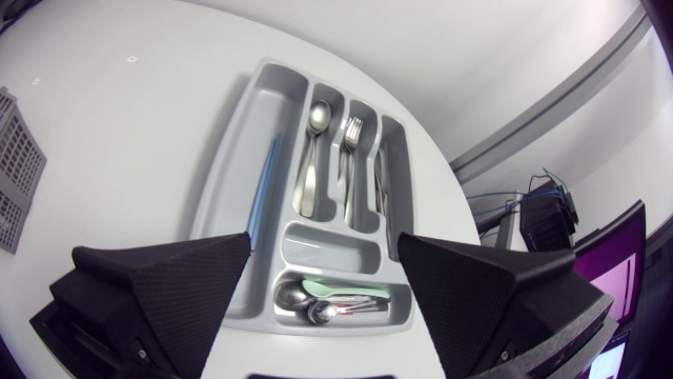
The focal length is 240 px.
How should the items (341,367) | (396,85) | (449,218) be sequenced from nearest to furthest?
(341,367) → (449,218) → (396,85)

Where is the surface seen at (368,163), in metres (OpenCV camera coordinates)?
(0.066, -0.022, 0.376)

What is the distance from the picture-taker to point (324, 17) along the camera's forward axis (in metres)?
0.484

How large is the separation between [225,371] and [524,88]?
98.0 cm

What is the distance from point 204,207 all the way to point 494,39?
73.9 centimetres

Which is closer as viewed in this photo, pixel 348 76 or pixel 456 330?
pixel 456 330

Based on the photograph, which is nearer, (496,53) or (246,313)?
(246,313)

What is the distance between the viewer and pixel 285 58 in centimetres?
45.0

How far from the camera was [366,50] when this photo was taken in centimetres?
55.6

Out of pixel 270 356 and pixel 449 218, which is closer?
pixel 270 356

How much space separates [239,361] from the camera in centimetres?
18.3

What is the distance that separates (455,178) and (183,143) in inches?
23.47

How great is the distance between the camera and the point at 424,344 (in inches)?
11.46

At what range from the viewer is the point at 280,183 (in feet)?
0.921

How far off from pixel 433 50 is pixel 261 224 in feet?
1.945

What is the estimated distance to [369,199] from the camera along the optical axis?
34.1cm

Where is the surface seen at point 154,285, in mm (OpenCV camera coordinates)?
(-40, 25, 40)

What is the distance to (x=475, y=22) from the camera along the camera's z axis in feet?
1.394

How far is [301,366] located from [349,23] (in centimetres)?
66.0

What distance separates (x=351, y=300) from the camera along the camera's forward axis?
0.269m

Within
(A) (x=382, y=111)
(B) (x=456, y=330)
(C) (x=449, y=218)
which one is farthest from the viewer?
(C) (x=449, y=218)

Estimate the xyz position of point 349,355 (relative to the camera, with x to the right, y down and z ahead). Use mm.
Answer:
(29, 223, 239)

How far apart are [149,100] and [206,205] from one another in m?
0.205
